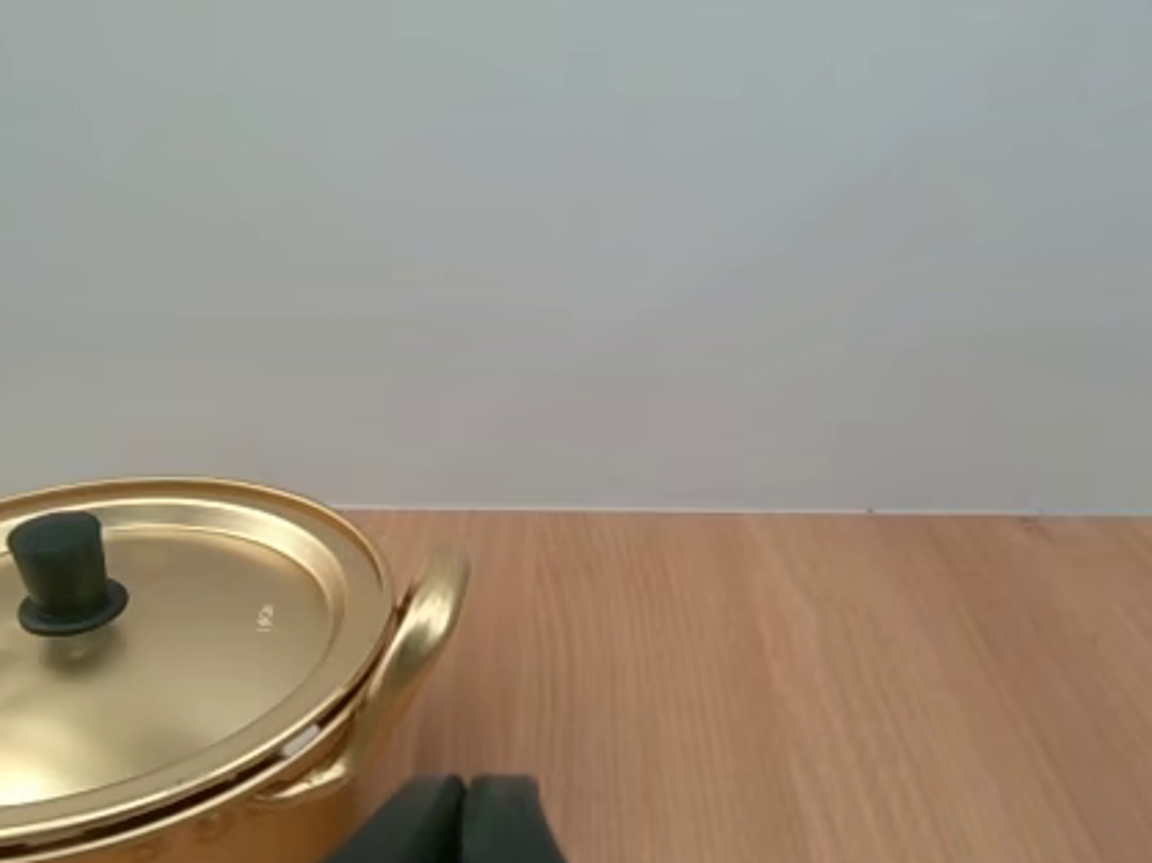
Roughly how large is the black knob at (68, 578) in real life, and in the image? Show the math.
Actual span ≈ 3.0 cm
Opposite edges: (59, 515), (77, 632)
Span in the image = sqrt((77 - 59)^2 + (632 - 515)^2) = 118 px
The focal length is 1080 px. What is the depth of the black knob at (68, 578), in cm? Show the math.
Distance from the camera = focal length * actual span / span in the image = 1080 * 3.0 / 118 = 27.5 cm
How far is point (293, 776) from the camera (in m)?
0.246
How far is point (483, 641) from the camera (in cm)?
40.2
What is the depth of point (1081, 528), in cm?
47.7
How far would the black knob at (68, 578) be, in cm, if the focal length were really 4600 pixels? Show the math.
Distance from the camera = focal length * actual span / span in the image = 4600 * 3.0 / 118 = 116.9 cm
